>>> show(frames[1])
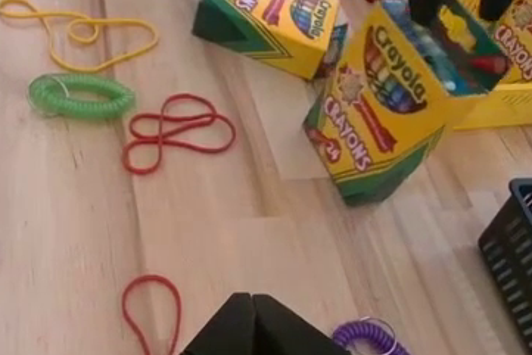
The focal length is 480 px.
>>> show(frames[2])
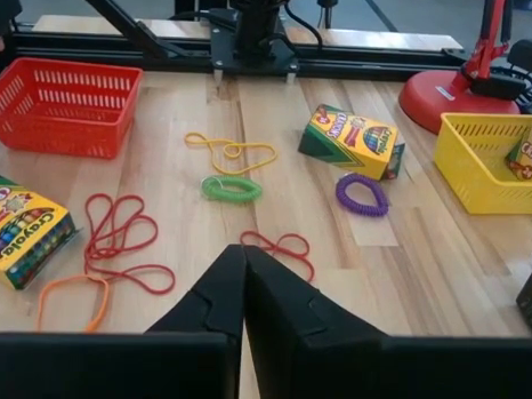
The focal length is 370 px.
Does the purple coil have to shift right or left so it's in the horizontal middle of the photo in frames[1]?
left
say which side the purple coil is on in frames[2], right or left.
right
